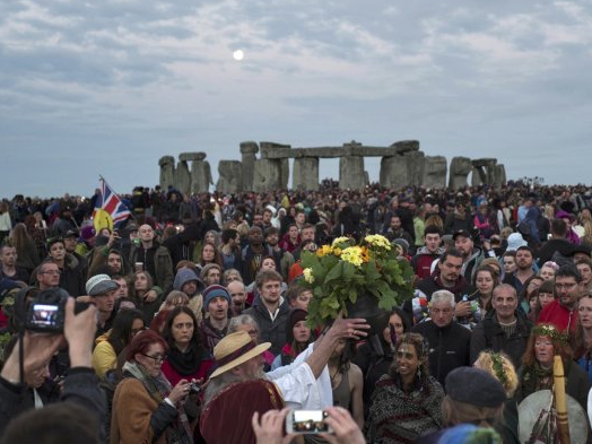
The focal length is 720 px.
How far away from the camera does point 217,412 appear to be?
13.3 feet

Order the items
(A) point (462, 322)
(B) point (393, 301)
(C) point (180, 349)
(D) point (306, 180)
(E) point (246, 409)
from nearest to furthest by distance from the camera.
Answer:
(E) point (246, 409), (B) point (393, 301), (C) point (180, 349), (A) point (462, 322), (D) point (306, 180)

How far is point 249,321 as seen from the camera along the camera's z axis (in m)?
5.75

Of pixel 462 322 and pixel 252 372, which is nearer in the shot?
pixel 252 372

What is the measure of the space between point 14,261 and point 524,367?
24.0 feet

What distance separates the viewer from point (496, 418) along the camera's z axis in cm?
331

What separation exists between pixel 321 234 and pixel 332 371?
9.36m

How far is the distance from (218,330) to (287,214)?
12.0 m

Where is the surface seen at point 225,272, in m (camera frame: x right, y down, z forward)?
(-0.97, 0.70, 10.06)

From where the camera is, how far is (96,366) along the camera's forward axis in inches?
226

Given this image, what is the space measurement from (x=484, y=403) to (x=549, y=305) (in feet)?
12.5

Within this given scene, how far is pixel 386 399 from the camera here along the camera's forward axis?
4935 mm

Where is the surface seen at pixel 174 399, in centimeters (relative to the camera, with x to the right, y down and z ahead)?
(-84, 123, 510)

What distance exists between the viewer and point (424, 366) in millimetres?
5036

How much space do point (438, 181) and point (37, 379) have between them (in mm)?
38967

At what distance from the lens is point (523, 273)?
29.2 feet

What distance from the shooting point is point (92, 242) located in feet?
52.9

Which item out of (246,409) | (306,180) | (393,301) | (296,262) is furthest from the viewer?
(306,180)

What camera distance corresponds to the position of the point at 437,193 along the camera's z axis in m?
27.7

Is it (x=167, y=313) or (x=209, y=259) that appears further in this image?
(x=209, y=259)

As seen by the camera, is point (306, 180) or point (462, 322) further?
point (306, 180)

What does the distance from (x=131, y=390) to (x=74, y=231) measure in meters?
14.1

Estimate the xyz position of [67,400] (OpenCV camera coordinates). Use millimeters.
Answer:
(-905, 707, 2947)
